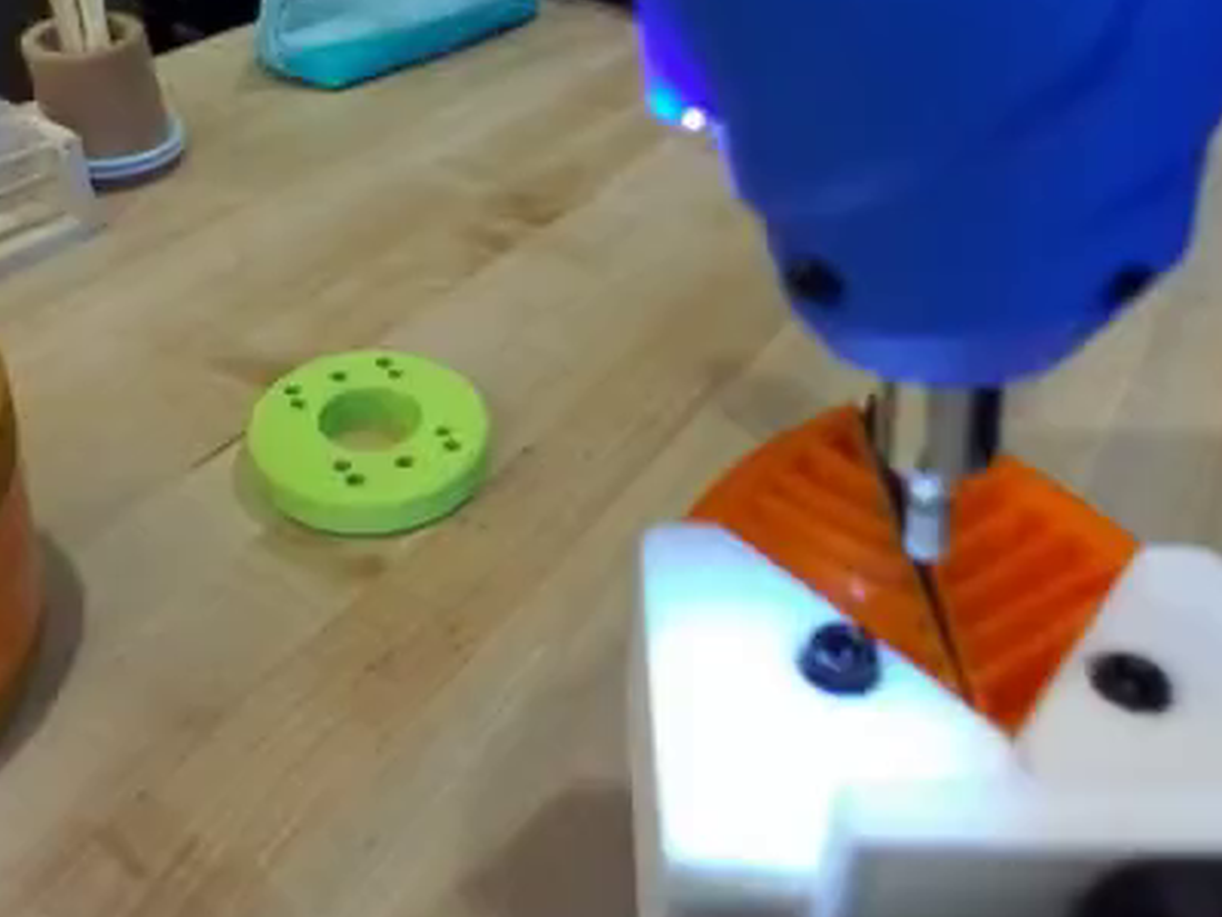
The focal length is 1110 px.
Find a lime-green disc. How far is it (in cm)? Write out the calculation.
Pixel: (368, 423)
Endpoints: (248, 441), (487, 441)
Apparent size = 487 - 248 = 239 px
Real size ~ 8.5 cm
Distance from the camera = focal length * real size / apparent size = 1110 * 8.5 / 239 = 39.5 cm
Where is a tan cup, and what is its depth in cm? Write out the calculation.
Pixel: (96, 90)
Endpoints: (41, 101), (154, 71)
Apparent size = sqrt((154 - 41)**2 + (101 - 71)**2) = 117 px
Real size ~ 5.5 cm
Distance from the camera = focal length * real size / apparent size = 1110 * 5.5 / 117 = 52.2 cm
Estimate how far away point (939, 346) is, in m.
0.083
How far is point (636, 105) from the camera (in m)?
0.701
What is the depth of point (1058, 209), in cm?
7.5
